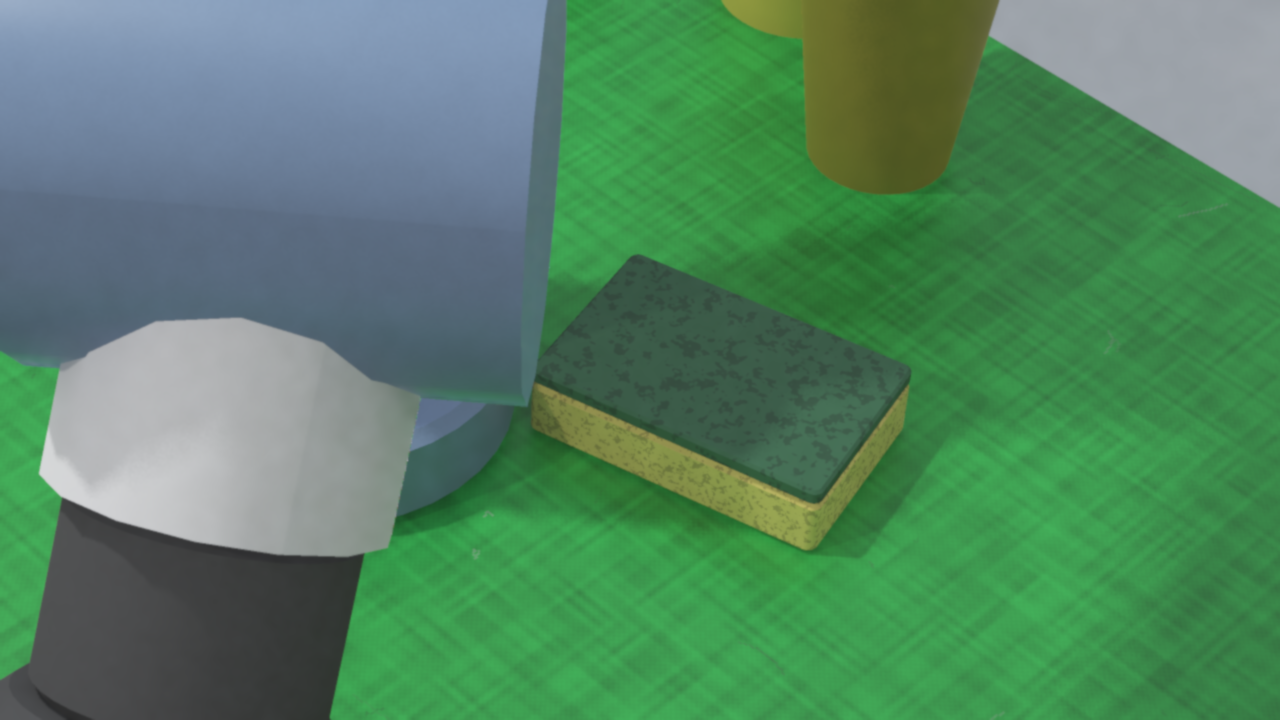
**Question:** So how far away from us is the point at 1197,149 in this picture in metres? Answer in JSON.
**Answer:** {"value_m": 2.077}

**Question:** Length of the straight line joining the sponge at pixel 721,399 and the point at 1197,149 in metres? Answer in JSON.
**Answer:** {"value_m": 1.289}

**Question:** Give me the depth of the sponge at pixel 721,399. (in metres) Answer in JSON.
**Answer:** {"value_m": 0.863}

**Question:** The point at 1047,0: more than 1m from the lens or not? Answer in JSON.
**Answer:** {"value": true}

